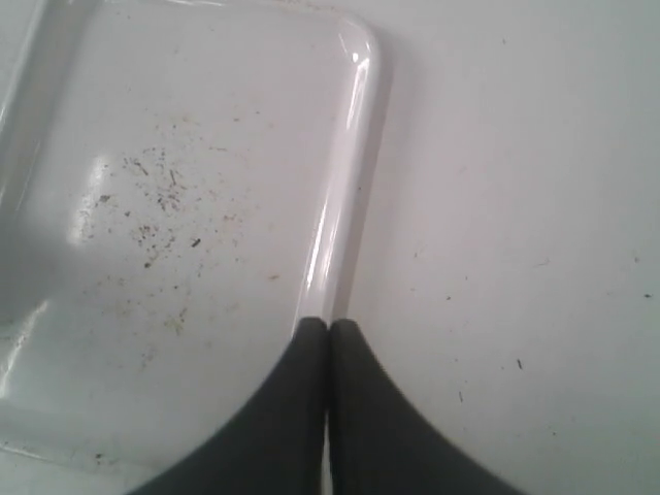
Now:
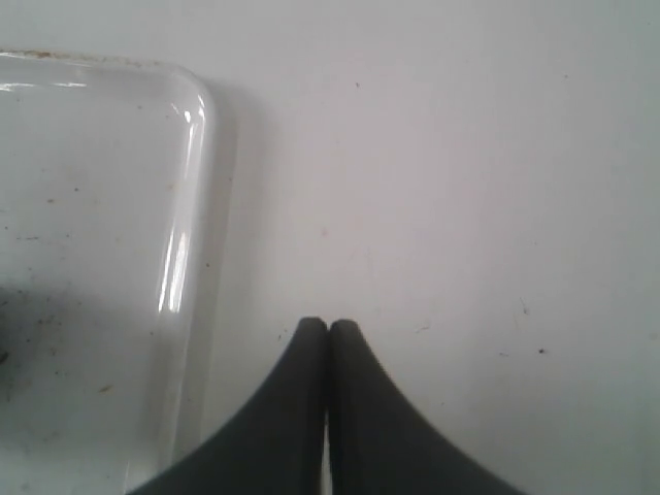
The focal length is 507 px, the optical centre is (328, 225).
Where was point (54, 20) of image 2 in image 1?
out of view
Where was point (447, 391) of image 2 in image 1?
[557, 318]
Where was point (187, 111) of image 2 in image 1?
[355, 53]
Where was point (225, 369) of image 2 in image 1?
[370, 275]
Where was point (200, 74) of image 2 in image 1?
[366, 20]
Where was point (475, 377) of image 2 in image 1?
[584, 310]
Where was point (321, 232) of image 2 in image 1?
[460, 171]
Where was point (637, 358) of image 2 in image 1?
out of view
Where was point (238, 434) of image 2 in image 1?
on the gripper
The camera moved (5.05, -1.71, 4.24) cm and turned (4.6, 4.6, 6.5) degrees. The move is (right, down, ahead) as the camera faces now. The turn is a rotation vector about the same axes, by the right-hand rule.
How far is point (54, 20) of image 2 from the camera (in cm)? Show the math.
Match in image 1: out of view, so can't triangulate
Depth ≈ 26.3 cm
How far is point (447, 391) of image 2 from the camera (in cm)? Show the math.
Match in image 1: (557, 318)
Lens distortion: small
Without the rotation = (557, 318) rotated by (-4.6, -4.6, -6.5) degrees = (524, 333)
Shift in x = 524 - 447 = 77 px
Pixels from centre = 524 - 328 = 196 px
Depth = (focal length * move right - pixels from centre * move ahead) / shift = (507 * 5.05 - 196 * 4.24) / 77 = (2560.35 - 831.04) / 77 = 1729.31 / 77 = 22.5 cm
